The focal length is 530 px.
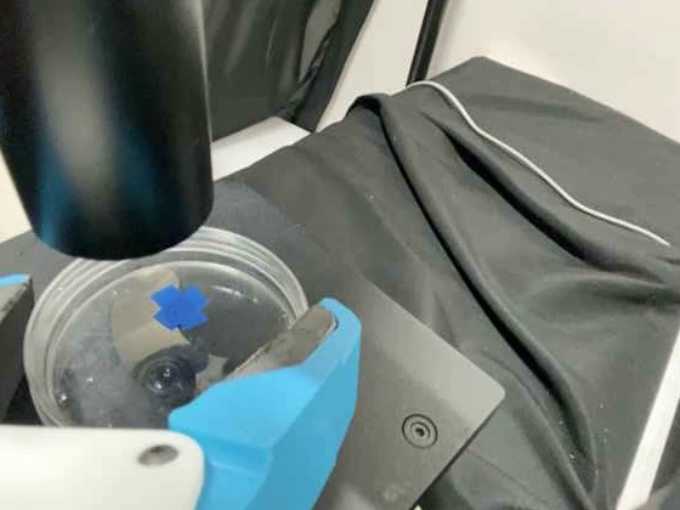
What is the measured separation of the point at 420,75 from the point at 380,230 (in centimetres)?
52.5

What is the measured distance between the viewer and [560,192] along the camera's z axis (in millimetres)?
617

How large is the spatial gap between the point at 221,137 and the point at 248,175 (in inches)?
24.14

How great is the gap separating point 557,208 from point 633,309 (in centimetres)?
13.7

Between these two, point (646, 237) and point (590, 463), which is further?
point (646, 237)

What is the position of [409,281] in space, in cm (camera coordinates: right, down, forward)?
(6.4, 2.4, 48.8)

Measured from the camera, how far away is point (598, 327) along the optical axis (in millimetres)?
488

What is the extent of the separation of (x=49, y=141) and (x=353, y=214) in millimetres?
456

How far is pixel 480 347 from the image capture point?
1.485ft

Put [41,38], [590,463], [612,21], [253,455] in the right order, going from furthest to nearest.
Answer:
[612,21], [590,463], [41,38], [253,455]

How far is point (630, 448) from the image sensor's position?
0.408 meters

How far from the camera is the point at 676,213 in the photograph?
24.48 inches

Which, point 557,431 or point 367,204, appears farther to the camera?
point 367,204

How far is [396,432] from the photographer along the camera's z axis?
189mm

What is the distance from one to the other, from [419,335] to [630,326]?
36.1 cm

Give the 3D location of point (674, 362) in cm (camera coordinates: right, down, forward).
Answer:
(29.2, 9.4, 47.3)

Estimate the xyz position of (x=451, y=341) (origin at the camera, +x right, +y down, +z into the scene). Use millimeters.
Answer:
(94, 74, 451)

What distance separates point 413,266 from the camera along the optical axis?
19.78 inches

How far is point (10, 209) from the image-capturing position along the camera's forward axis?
238 mm

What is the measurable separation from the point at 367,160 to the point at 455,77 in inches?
11.20

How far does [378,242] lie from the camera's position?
0.527m

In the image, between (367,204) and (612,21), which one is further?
(612,21)

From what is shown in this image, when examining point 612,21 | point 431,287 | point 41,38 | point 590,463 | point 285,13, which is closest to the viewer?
point 41,38
